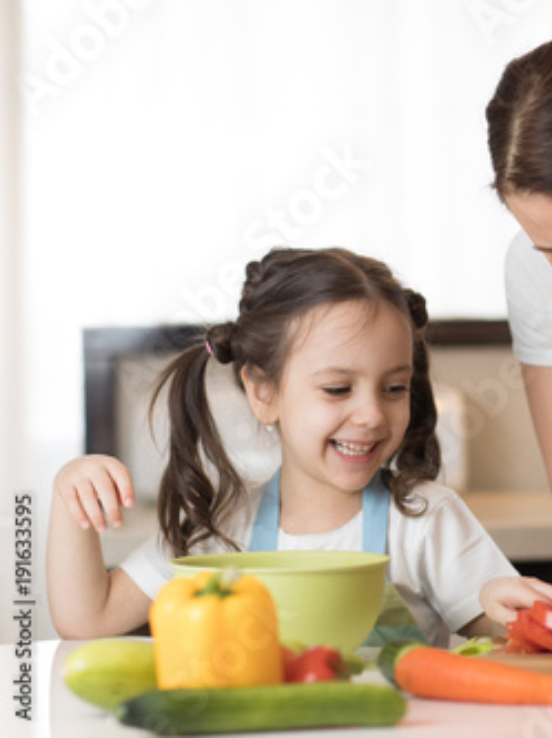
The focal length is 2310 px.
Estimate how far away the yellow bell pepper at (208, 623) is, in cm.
171.5
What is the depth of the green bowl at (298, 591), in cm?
190.7
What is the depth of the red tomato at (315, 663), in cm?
174.4
